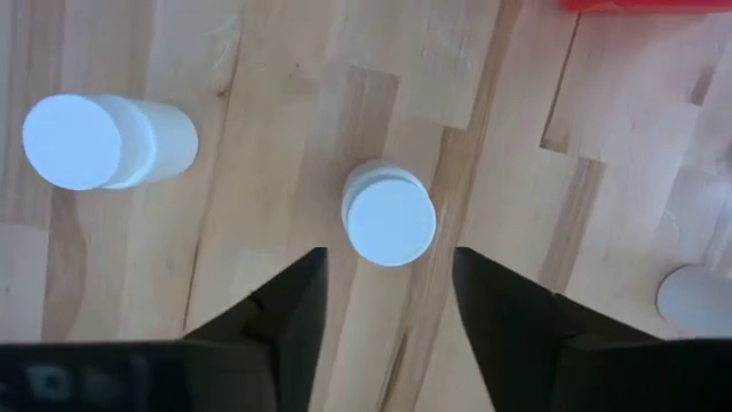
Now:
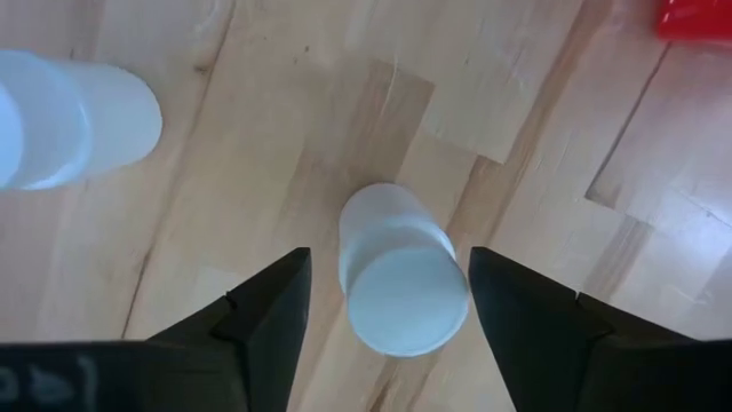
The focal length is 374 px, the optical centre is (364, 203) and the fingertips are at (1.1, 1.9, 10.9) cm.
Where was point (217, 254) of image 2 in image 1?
[250, 239]
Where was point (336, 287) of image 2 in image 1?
[350, 251]
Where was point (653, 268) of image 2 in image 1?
[615, 197]
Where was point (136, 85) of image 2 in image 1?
[177, 113]
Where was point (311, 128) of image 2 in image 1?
[309, 127]
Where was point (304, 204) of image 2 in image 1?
[312, 188]
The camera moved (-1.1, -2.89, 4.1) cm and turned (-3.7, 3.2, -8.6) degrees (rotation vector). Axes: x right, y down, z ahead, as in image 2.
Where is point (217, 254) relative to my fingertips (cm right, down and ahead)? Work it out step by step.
In image 1: (250, 239)
Lens distortion: small
Without the rotation = (250, 239) rotated by (3.7, -3.2, 8.6) degrees = (225, 196)
Parallax in y = 196 - 254 = -58 px
Pixels from centre = 196 - 203 = -7 px
Depth = (focal length * move down - pixels from centre * move ahead) / parallax = (374 * (-2.89) - (-7) * 4.1) / (-58) = (-1080.86 - (-28.7)) / (-58) = -1052.16 / (-58) = 18.1 cm
Right of the camera = (x - centre x) * depth / focal length = (217 - 364) * 18.1 / 374 = -7.1 cm
Down from the camera = (y - centre y) * depth / focal length = (254 - 203) * 18.1 / 374 = 2.5 cm
From the fingertips = (right, down, depth) - fingertips = (-7.1, 2.5, 18.1) - (1.1, 1.9, 10.9) = (-8.2, 0.6, 7.2) cm
Between the fingers? no
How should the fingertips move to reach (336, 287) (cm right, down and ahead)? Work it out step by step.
In image 1: (350, 251)
Lens distortion: small
Without the rotation = (350, 251) rotated by (3.7, -3.2, 8.6) degrees = (324, 223)
Parallax in y = 223 - 287 = -64 px
Pixels from centre = 223 - 203 = 20 px
Depth = (focal length * move down - pixels from centre * move ahead) / parallax = (374 * (-2.89) - 20 * 4.1) / (-64) = (-1080.86 - 82) / (-64) = -1162.86 / (-64) = 18.2 cm
Right of the camera = (x - centre x) * depth / focal length = (336 - 364) * 18.2 / 374 = -1.4 cm
Down from the camera = (y - centre y) * depth / focal length = (287 - 203) * 18.2 / 374 = 4.1 cm
From the fingertips = (right, down, depth) - fingertips = (-1.4, 4.1, 18.2) - (1.1, 1.9, 10.9) = (-2.5, 2.2, 7.3) cm
Between the fingers? no
